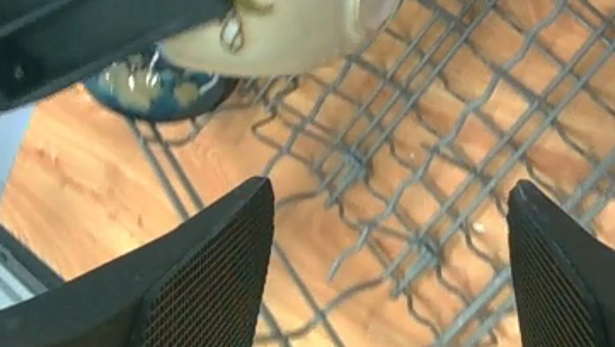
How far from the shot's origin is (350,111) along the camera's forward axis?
1.749 feet

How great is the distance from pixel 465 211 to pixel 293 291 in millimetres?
156

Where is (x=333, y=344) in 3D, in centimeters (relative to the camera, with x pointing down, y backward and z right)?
(11.7, -52.2, 2.0)

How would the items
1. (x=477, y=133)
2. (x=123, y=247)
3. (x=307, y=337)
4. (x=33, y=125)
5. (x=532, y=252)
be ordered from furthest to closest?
(x=33, y=125)
(x=123, y=247)
(x=307, y=337)
(x=477, y=133)
(x=532, y=252)

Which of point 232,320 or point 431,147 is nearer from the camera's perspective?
point 232,320

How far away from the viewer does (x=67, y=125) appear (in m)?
0.758

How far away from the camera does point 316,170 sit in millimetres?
547

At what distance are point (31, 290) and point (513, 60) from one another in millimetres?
528

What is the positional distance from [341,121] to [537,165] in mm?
157

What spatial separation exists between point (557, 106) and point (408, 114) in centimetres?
11.3

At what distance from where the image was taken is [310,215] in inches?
21.53

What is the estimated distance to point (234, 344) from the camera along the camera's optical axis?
122mm

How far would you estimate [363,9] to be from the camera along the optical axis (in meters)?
0.238

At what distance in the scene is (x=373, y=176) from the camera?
513 mm

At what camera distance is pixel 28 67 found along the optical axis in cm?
24.6

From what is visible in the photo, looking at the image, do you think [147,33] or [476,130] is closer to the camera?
[147,33]

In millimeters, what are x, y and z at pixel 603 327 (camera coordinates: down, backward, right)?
(16, -75, 31)

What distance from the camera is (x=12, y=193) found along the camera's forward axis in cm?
80.5

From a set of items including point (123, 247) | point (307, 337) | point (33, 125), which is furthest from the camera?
point (33, 125)

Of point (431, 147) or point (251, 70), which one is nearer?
point (251, 70)

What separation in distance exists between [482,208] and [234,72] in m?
0.254

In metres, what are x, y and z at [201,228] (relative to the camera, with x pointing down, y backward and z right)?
(0.008, -0.116, -0.015)

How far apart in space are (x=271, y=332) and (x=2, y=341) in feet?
1.616
